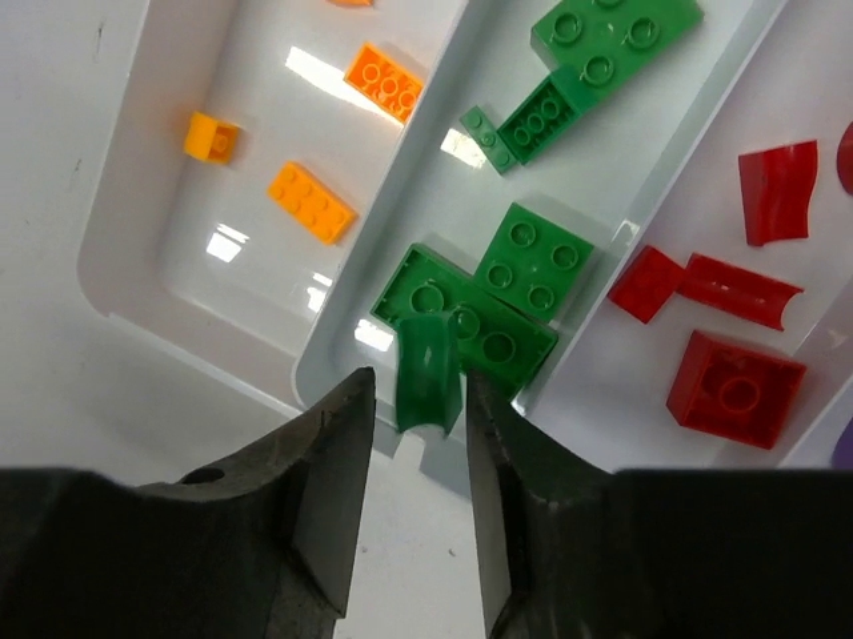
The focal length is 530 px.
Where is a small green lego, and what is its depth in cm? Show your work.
Position in the image: (428, 356)
Edge pixels: (429, 314), (429, 424)
Size in pixels = 424 - 314 = 110 px
Physical size: about 3.1 cm
Distance from the camera = focal length * physical size / size in pixels = 530 * 3.1 / 110 = 14.9 cm
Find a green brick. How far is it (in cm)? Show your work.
Position in the image: (535, 260)
Edge pixels: (491, 242), (572, 285)
Size in pixels = sqrt((572 - 491)^2 + (285 - 242)^2) = 92 px
Physical size: about 3.2 cm
Distance from the camera = focal length * physical size / size in pixels = 530 * 3.2 / 92 = 18.4 cm
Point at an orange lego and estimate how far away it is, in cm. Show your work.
Position in the image: (300, 193)
Edge pixels: (278, 175), (343, 231)
Size in pixels = sqrt((343 - 278)^2 + (231 - 175)^2) = 86 px
Physical size: about 3.2 cm
Distance from the camera = focal length * physical size / size in pixels = 530 * 3.2 / 86 = 19.7 cm
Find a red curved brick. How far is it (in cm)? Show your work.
Position in the image: (777, 176)
Edge pixels: (776, 147), (787, 239)
Size in pixels = sqrt((787 - 776)^2 + (239 - 147)^2) = 93 px
Physical size: about 3.1 cm
Distance from the camera = focal length * physical size / size in pixels = 530 * 3.1 / 93 = 17.7 cm
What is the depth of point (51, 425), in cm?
25.8
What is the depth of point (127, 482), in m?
0.26
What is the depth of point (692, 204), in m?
0.19
